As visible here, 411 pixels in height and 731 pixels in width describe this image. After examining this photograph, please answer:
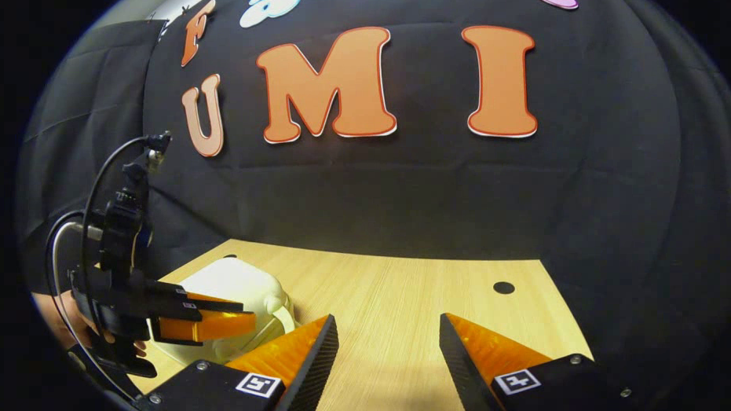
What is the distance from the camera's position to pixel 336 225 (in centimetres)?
68.8

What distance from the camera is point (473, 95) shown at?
0.439 m

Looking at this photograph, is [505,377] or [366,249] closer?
[505,377]

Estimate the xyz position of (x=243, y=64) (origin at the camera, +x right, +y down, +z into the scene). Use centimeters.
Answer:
(-35.8, -45.9, 55.3)

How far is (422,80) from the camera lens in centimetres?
45.7

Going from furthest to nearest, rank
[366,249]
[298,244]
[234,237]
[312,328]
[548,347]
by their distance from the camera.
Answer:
[234,237], [298,244], [366,249], [548,347], [312,328]

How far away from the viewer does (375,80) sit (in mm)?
485

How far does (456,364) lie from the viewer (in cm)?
9.8

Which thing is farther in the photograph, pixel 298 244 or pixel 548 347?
pixel 298 244

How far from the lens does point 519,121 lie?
1.406 ft

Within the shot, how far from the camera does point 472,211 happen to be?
55.3 centimetres

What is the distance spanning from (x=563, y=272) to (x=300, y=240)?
2.608ft

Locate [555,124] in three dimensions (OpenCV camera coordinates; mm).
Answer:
(403, -203, 401)

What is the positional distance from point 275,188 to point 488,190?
0.566m

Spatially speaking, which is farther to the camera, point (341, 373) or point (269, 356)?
point (341, 373)

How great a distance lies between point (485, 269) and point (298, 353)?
1.944ft

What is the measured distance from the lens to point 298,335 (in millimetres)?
120

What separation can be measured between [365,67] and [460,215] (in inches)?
17.50

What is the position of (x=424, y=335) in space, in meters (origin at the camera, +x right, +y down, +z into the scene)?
(0.104, 0.271, 0.396)

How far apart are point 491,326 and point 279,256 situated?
2.041 feet

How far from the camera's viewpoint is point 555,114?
391 mm

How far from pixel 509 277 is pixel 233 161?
0.860 metres

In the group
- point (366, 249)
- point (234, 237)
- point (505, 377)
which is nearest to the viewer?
point (505, 377)
